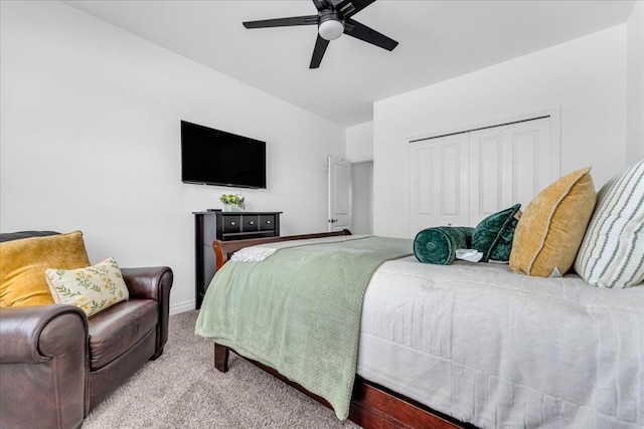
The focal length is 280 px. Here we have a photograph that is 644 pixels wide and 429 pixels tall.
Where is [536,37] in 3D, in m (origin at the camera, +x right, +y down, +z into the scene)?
(2.10, -1.73, 2.73)

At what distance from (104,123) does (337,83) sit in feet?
8.47

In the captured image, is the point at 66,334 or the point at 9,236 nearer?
the point at 66,334

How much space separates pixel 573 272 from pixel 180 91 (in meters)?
3.46

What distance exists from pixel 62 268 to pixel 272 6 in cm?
240

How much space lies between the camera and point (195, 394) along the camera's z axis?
1.55 meters

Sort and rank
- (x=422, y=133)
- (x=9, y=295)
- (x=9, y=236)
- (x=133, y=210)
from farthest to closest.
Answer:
1. (x=422, y=133)
2. (x=133, y=210)
3. (x=9, y=236)
4. (x=9, y=295)

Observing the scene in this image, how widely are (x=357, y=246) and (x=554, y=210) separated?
3.46 feet

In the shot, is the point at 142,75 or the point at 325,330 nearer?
the point at 325,330

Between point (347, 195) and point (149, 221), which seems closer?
point (149, 221)

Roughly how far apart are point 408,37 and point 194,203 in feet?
9.14

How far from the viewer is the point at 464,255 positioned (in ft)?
4.38

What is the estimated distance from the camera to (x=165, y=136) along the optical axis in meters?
2.84

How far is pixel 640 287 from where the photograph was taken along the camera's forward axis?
84 centimetres

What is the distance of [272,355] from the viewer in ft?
4.52

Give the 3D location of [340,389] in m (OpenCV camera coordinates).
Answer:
(0.07, 0.69, 1.11)

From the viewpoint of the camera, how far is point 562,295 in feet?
2.76

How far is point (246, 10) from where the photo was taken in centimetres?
233

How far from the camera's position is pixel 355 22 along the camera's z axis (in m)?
1.93

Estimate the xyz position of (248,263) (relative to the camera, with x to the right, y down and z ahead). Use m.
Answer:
(-0.43, 0.29, 1.62)

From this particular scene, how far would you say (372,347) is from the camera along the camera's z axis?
1107mm

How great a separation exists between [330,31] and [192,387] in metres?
2.38

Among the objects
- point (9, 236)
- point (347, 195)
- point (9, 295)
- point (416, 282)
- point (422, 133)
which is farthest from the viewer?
point (347, 195)
